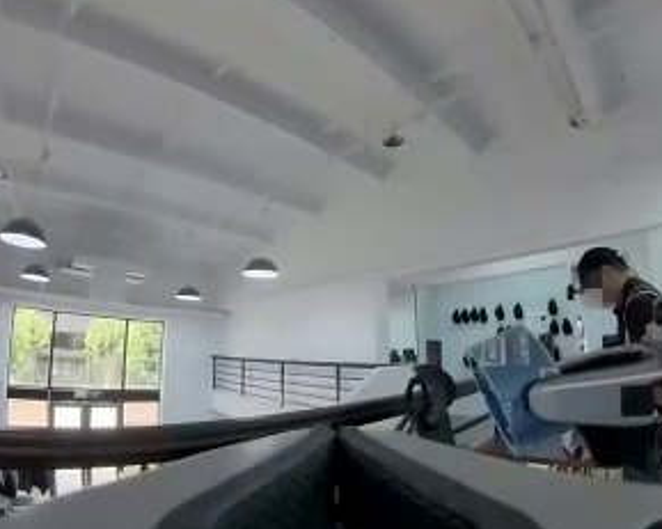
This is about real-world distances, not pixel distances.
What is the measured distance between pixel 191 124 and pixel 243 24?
1672 millimetres

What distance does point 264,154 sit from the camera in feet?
15.093

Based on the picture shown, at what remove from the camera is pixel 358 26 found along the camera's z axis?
2515 millimetres

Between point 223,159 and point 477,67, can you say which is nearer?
point 477,67

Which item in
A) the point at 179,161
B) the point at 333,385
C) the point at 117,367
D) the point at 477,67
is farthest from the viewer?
the point at 117,367

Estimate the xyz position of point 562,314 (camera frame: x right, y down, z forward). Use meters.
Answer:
(3.604, 0.791, 4.792)

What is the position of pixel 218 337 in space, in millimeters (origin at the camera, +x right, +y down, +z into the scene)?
(-2237, 1468, 6642)

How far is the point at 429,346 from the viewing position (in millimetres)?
4300

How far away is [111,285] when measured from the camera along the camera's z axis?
5.841 metres

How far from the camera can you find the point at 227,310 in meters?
6.823

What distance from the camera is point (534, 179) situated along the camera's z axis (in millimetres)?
3681

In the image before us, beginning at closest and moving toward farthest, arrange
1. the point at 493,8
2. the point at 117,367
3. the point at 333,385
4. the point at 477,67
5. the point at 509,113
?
the point at 493,8
the point at 477,67
the point at 509,113
the point at 333,385
the point at 117,367

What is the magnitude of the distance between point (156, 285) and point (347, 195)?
4.005m

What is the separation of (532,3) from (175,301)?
22.670 ft

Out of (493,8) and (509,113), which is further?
(509,113)

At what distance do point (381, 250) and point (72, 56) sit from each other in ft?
14.706

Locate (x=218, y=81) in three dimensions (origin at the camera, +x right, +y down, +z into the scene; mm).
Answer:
(-1150, -1883, 3213)

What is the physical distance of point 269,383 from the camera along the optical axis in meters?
5.848

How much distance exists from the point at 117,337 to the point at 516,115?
7804mm

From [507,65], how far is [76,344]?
8.334 meters

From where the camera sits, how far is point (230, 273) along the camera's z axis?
6.893 metres

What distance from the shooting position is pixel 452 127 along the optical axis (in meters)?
3.554

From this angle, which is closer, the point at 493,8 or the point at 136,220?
the point at 493,8
